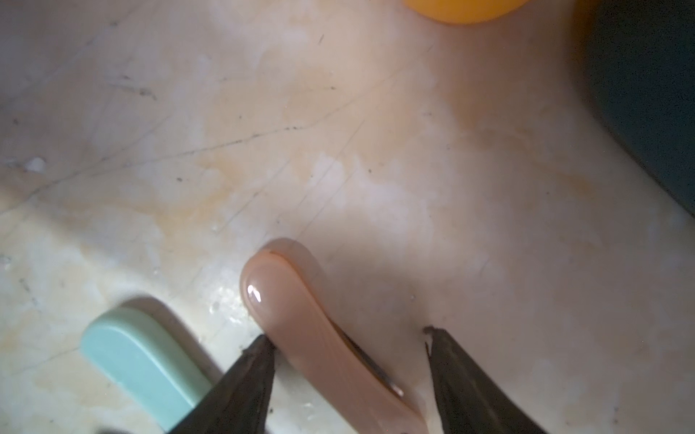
How far is the mint knife seen at (139, 361) laterally from where the fingertips are? Answer in m. Positive means right.

-0.078

Looking at this photo, what's the depth of the mint knife seen at (139, 361)? Answer in m.

0.091

